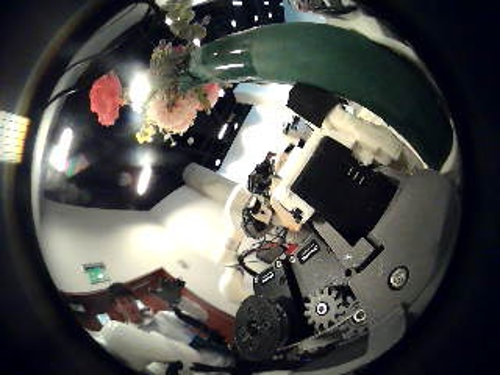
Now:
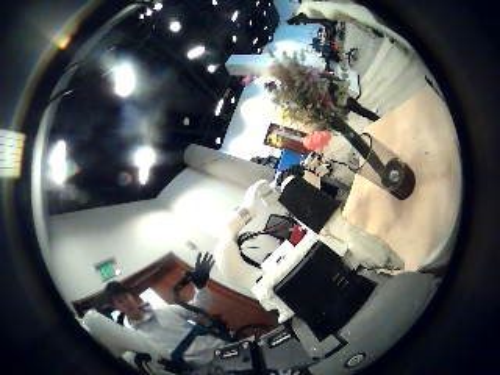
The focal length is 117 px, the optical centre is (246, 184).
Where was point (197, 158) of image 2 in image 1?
[196, 177]
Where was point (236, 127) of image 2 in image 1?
[236, 152]
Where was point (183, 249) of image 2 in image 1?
[174, 266]
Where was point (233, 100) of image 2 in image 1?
[236, 126]
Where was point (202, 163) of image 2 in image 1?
[200, 182]
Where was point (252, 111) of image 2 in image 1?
[252, 138]
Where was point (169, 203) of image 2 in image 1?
[163, 218]
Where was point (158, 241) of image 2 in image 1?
[149, 254]
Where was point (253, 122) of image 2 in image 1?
[252, 149]
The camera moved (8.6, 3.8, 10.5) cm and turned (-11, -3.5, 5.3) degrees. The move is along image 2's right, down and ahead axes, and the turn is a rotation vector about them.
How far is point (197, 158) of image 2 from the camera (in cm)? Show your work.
Same point in image 1: (196, 177)
Lens distortion: small
With the camera's turn undone = (196, 177) rotated by (11, 3.5, -5.3) degrees = (202, 159)
Parallax in x = 202 - 197 = 5 px, too small to triangulate
Depth ≈ 292.1 cm
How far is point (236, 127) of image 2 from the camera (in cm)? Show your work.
Same point in image 1: (236, 152)
Lens distortion: small
With the camera's turn undone = (236, 152) rotated by (11, 3.5, -5.3) degrees = (239, 127)
Parallax in x = 239 - 236 = 3 px, too small to triangulate
Depth ≈ 408.2 cm
